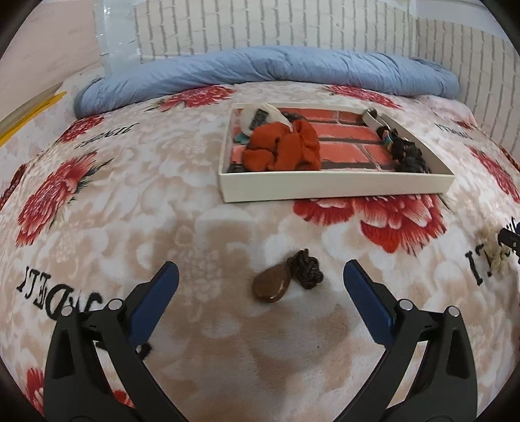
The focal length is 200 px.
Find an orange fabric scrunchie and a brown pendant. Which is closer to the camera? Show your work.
Orange fabric scrunchie: at (273, 148), depth ≈ 19.8 cm
Brown pendant: at (271, 283), depth ≈ 13.9 cm
Depths: 13.9 < 19.8
Answer: brown pendant
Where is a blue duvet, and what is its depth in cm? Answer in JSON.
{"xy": [398, 75], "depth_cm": 59.5}
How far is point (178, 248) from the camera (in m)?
0.165
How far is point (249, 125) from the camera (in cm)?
26.9
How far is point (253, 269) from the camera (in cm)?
15.3
